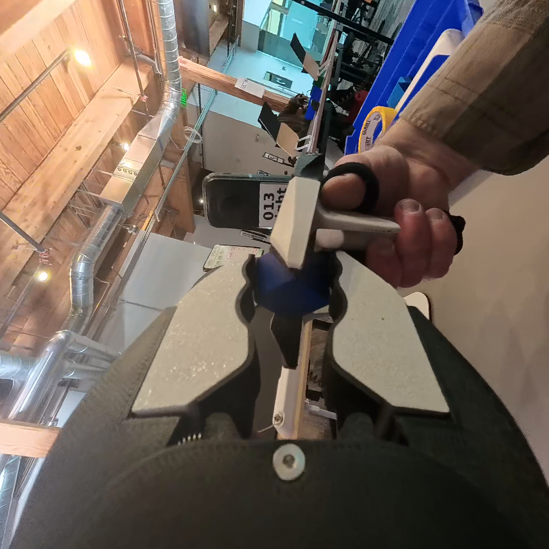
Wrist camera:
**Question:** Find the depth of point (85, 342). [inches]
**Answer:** Depth: 117.9 in.

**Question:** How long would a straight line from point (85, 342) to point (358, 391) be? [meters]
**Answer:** The distance is about 3.624 m.

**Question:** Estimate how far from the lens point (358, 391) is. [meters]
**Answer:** Maybe 0.064 m.

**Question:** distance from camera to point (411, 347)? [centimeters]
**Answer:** Estimated at 7.4 cm.

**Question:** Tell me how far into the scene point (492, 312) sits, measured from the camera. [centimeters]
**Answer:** The camera is 25.6 cm from point (492, 312).

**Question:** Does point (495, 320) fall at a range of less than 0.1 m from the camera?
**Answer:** no

